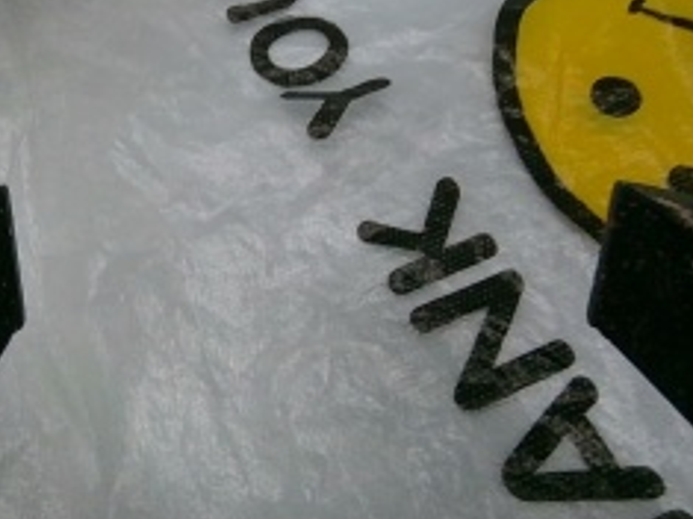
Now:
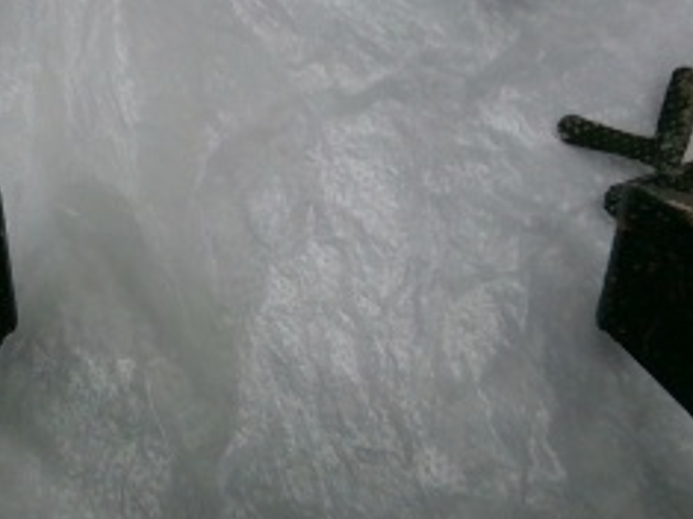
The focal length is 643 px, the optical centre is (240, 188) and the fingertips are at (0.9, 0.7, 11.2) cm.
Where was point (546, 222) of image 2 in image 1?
[348, 301]
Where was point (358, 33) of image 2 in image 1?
[207, 178]
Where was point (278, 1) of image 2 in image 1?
[149, 161]
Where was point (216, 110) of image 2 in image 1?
[103, 242]
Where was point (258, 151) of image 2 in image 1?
[137, 268]
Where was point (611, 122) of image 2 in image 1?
[395, 223]
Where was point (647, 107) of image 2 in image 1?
[419, 210]
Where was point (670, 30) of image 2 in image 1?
[436, 152]
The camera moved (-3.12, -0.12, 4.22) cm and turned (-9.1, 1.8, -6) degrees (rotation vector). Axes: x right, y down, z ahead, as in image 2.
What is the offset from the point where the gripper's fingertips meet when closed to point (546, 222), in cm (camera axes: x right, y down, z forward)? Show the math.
Same point in image 1: (348, 301)
Lens distortion: small
With the camera's turn undone = (348, 301) rotated by (9.1, -1.8, 6) degrees = (319, 207)
Parallax in x = 319 − 546 = -227 px
Pixels from centre = 319 − 240 = 79 px
Depth = (focal length × move right − pixels from centre × move ahead) / parallax = (643 × (-3.12) − 79 × 4.22) / (-227) = (-2006.16 − 333.38) / (-227) = -2339.54 / (-227) = 10.3 cm
Right of the camera = (x − centre x) × depth / focal length = (546 − 240) × 10.3 / 643 = 4.9 cm
Down from the camera = (y − centre y) × depth / focal length = (222 − 188) × 10.3 / 643 = 0.5 cm
Offset = (right, down, depth) − fingertips = (4.9, 0.5, 10.3) − (0.9, 0.7, 11.2) = (4.0, -0.2, -0.9) cm
Between the fingers? maybe
